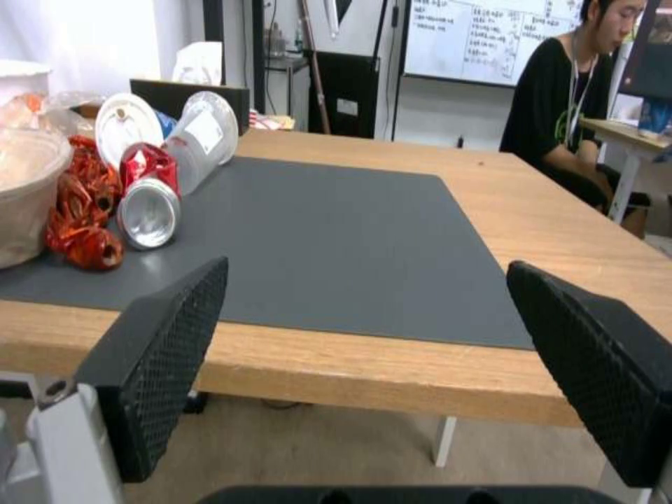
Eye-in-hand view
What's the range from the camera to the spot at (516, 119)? The depth is 168 cm.
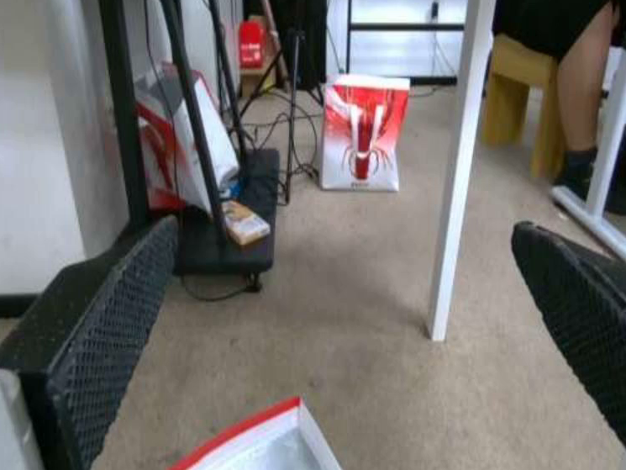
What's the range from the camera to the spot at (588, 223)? The depth is 128 cm.
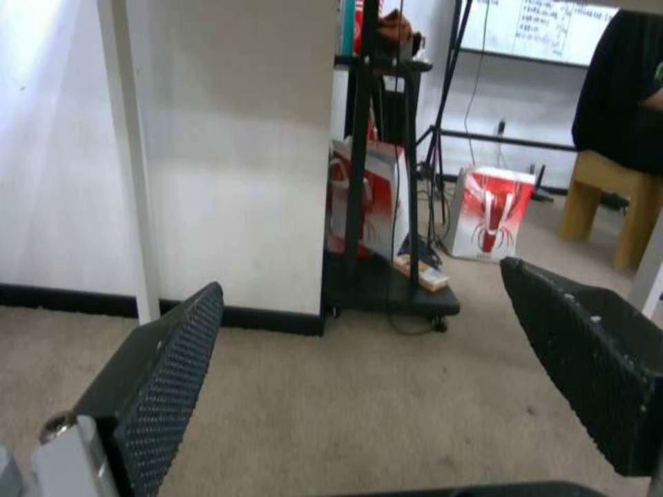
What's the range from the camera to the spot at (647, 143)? The depth is 146 cm.
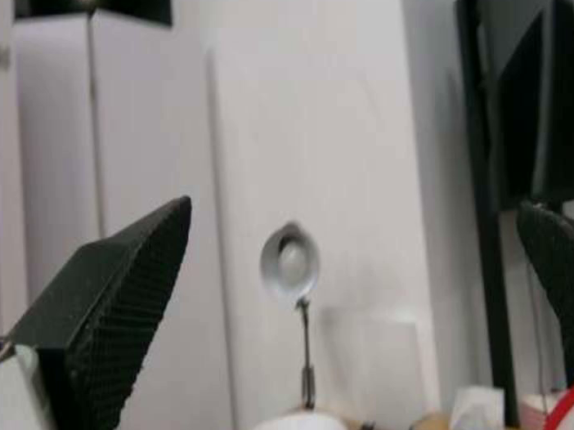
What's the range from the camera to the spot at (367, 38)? The depth is 93 cm.
